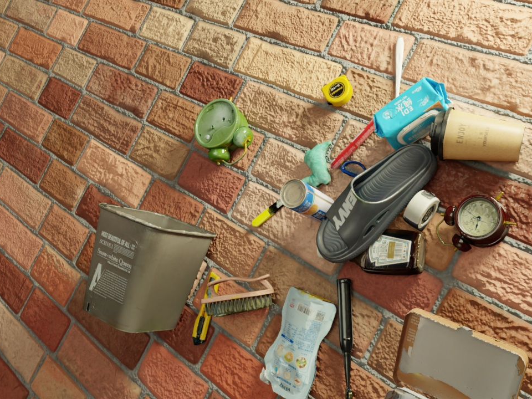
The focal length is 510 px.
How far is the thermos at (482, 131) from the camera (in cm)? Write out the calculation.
Edges: (430, 130), (521, 148)
True size parallel to the image plane ≈ 15.4 cm
Size in pixels = √((521 - 430)² + (148 - 130)²) = 93 px
Distance = focal length · true size / size in pixels = 510 · 15.4 / 93 = 84.5 cm
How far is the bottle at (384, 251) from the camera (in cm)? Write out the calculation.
Edges: (351, 259), (423, 265)
True size parallel to the image plane ≈ 12.8 cm
Size in pixels = √((423 - 351)² + (265 - 259)²) = 72 px
Distance = focal length · true size / size in pixels = 510 · 12.8 / 72 = 90.7 cm
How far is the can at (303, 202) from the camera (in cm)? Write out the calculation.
Edges: (281, 187), (327, 211)
True size parallel to the image plane ≈ 9.4 cm
Size in pixels = √((327 - 281)² + (211 - 187)²) = 52 px
Distance = focal length · true size / size in pixels = 510 · 9.4 / 52 = 92.2 cm
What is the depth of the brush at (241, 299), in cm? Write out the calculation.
Edges: (201, 300), (273, 289)
True size parallel to the image plane ≈ 14.2 cm
Size in pixels = √((273 - 201)² + (300 - 289)²) = 73 px
Distance = focal length · true size / size in pixels = 510 · 14.2 / 73 = 99.2 cm
